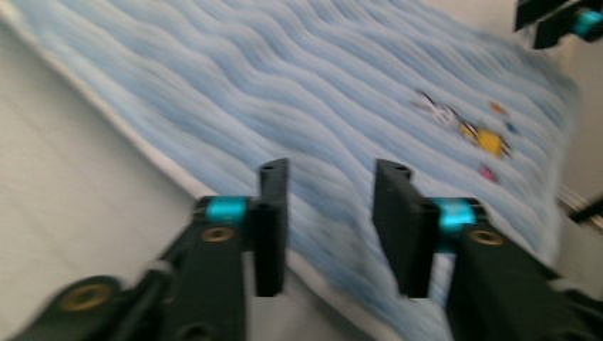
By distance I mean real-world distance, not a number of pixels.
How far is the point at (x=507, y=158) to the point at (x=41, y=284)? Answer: ~211 mm
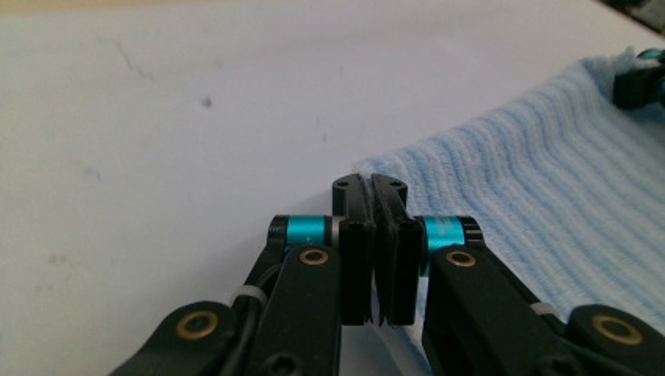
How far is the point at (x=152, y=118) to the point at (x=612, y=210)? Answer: ~233 mm
